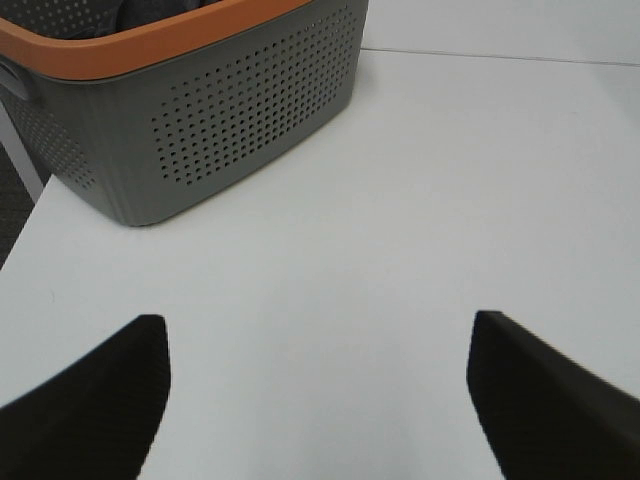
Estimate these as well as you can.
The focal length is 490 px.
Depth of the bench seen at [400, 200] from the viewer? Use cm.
Somewhere near 50.9 cm.

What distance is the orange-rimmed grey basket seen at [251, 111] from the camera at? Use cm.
I'd estimate 45.6 cm.

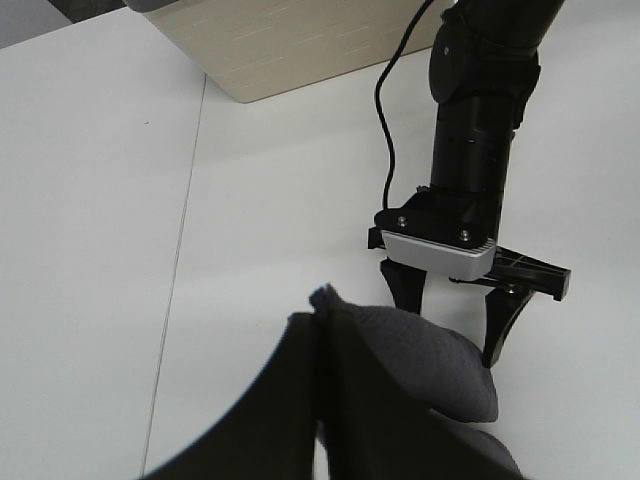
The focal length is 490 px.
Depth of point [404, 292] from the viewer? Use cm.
Somewhere near 41.9 cm.

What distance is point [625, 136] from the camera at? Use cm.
I'd estimate 47.6 cm.

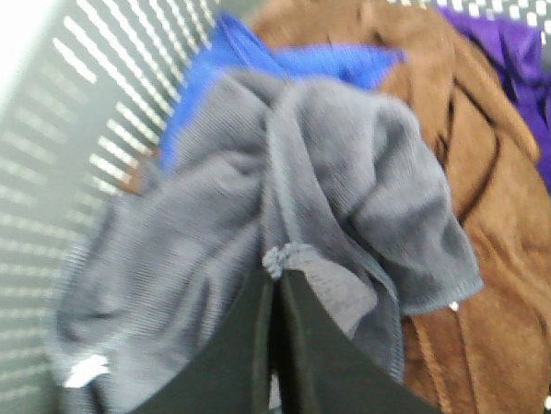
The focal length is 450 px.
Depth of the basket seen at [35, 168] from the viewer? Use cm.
Somewhere near 19.6 cm.

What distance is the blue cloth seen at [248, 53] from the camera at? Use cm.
I'd estimate 24.6 cm.

